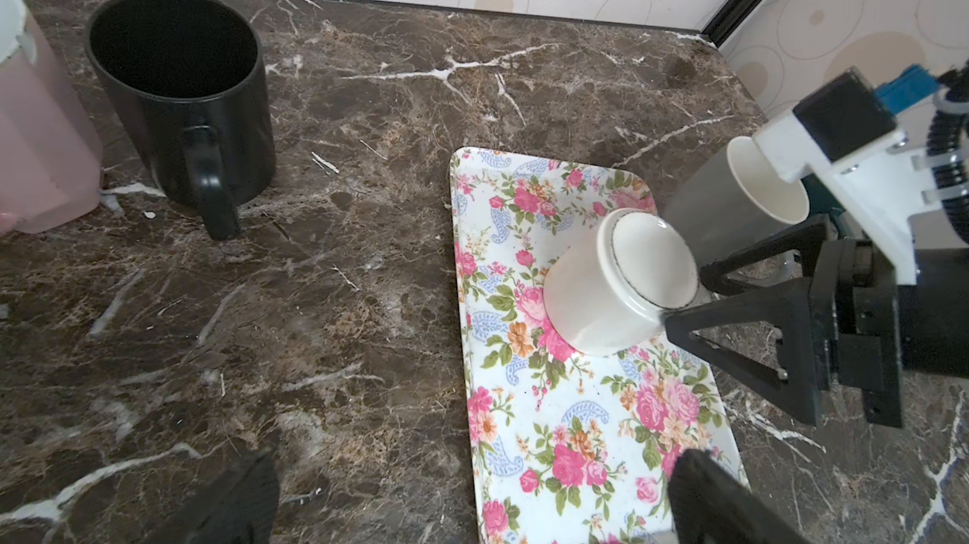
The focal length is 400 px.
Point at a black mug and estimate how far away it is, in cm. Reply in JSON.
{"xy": [174, 49], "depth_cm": 25.3}
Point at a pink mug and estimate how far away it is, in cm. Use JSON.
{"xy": [2, 147], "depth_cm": 18.0}
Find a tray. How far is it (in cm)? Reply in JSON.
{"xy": [582, 427], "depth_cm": 29.1}
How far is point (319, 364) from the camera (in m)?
0.257
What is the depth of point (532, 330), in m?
0.312
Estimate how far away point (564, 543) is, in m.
0.253
